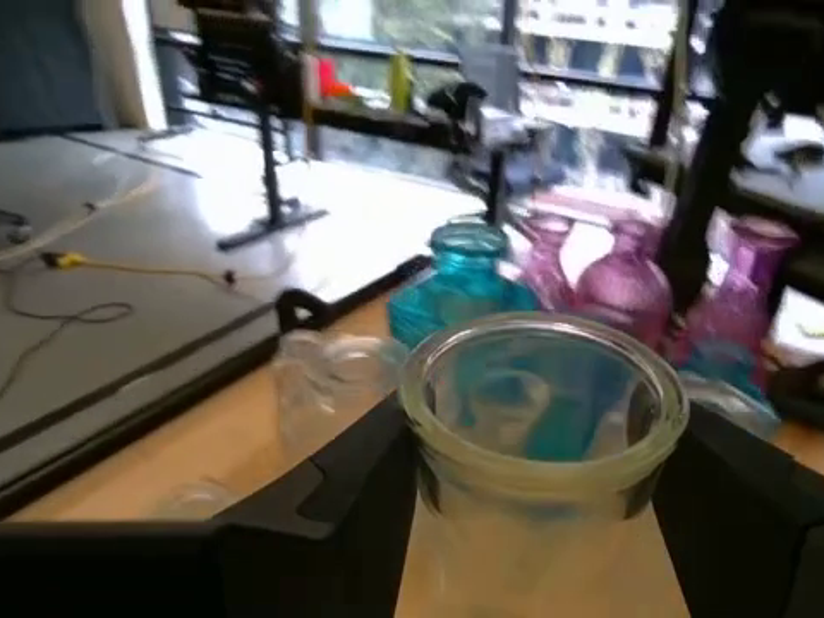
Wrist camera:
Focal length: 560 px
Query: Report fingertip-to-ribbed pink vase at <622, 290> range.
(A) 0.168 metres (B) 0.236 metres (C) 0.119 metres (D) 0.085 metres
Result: B
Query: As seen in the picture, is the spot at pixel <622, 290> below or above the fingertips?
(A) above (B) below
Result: A
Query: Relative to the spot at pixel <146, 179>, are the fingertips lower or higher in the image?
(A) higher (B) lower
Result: B
